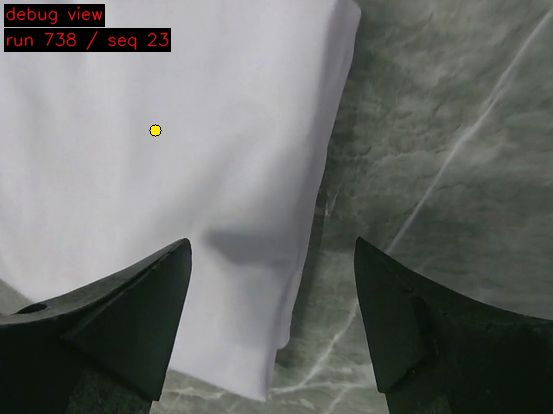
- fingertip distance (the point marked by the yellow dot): 7.4cm
